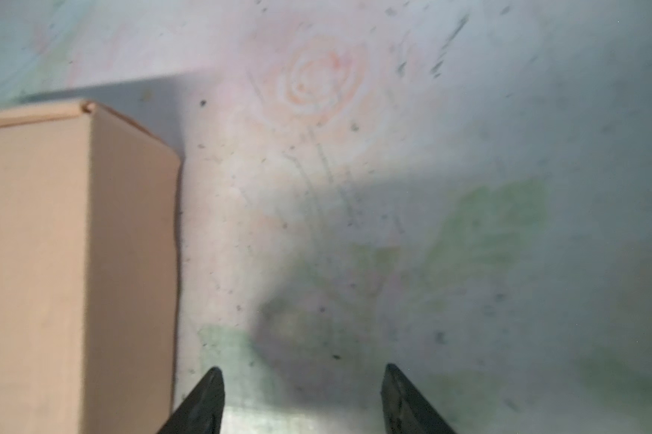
1. What advance is still needed to bring the fingertips level with the paper box near (57, 181)? Use a full sentence.
Projected onto the approach axis, the distance from the fingertips to the paper box near (57, 181) comes to 0.024 m.
2. Please tell me how far I should go up or down in the tool frame to center on the paper box near (57, 181). Use a full sentence.
Viewed through the wrist-mounted camera, the paper box near (57, 181) is displaced vertically from the gripper's boresight by 0.064 m up.
3. distance left right from fingers to the paper box near (57, 181)? Use a full sentence.
Laterally, the paper box near (57, 181) lies away from the gripper tips by 0.081 m left.
